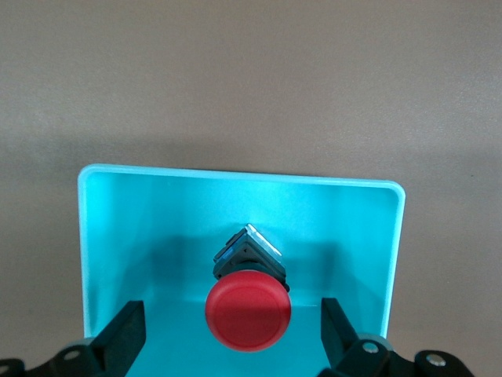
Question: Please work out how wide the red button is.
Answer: 38 millimetres

